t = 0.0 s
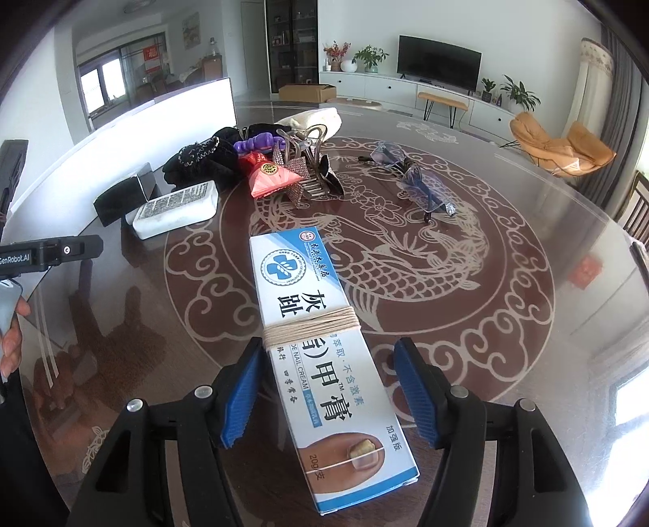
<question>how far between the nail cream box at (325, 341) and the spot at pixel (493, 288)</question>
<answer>12.8 centimetres</answer>
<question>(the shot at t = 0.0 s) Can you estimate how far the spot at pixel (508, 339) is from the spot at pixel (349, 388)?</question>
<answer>11.0 centimetres</answer>
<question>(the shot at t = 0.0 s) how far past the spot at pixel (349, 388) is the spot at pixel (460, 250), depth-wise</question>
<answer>8.2 centimetres</answer>
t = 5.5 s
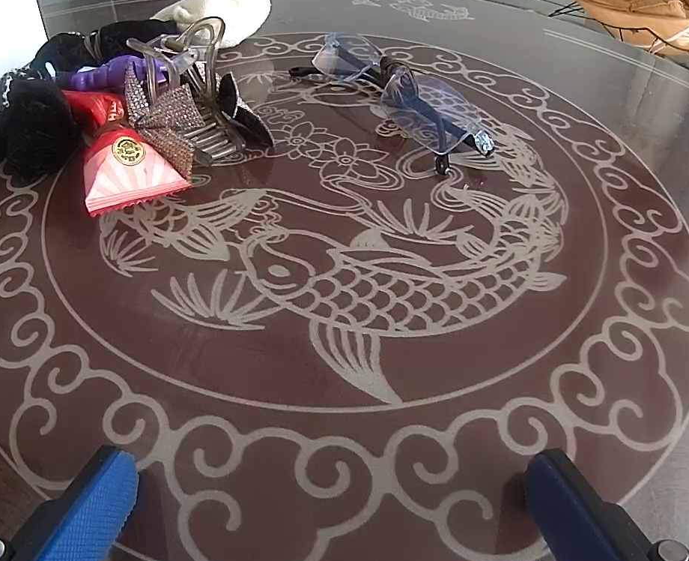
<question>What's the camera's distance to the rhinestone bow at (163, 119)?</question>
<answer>17.5 centimetres</answer>
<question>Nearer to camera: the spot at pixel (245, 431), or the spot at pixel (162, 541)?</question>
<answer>the spot at pixel (162, 541)</answer>
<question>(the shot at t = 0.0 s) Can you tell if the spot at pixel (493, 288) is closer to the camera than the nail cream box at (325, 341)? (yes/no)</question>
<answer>no</answer>
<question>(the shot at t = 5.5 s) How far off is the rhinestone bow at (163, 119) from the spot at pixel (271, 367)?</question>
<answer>11.7 centimetres</answer>
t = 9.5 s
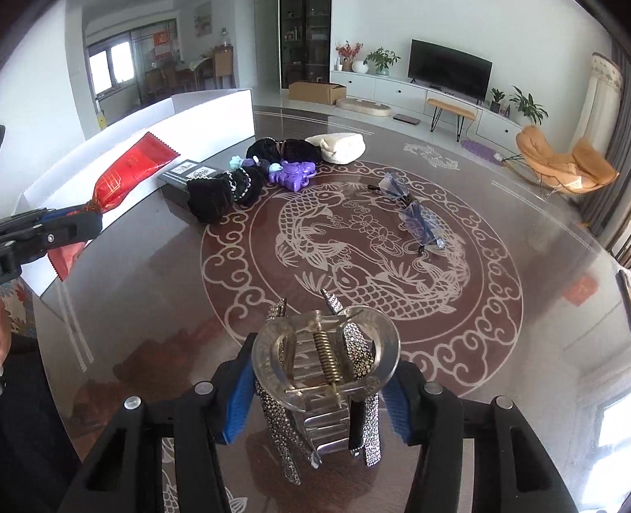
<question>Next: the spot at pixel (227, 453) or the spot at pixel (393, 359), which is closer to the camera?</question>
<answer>the spot at pixel (393, 359)</answer>
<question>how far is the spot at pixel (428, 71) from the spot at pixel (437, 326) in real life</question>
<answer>292.9 centimetres</answer>
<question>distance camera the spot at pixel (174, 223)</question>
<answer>27.0 centimetres</answer>
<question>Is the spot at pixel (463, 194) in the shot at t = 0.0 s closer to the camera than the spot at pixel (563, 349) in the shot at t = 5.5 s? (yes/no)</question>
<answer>no</answer>
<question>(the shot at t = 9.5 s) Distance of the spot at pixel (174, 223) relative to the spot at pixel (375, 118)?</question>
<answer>245.0 centimetres</answer>
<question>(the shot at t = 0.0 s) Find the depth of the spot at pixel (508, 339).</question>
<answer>12.4 centimetres</answer>
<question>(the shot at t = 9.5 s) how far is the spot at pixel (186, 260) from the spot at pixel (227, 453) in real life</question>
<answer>18.1 centimetres</answer>
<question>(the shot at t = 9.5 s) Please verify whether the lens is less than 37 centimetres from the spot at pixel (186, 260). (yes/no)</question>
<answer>yes</answer>
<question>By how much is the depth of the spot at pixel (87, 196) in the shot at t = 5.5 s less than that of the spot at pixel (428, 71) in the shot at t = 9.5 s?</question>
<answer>180.2 centimetres</answer>
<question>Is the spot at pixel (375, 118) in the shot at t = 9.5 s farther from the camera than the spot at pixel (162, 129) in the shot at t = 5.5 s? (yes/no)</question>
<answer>yes</answer>
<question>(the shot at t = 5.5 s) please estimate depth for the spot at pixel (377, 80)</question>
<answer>22.5 centimetres</answer>
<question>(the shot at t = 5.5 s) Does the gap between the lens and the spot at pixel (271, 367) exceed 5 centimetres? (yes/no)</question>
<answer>yes</answer>
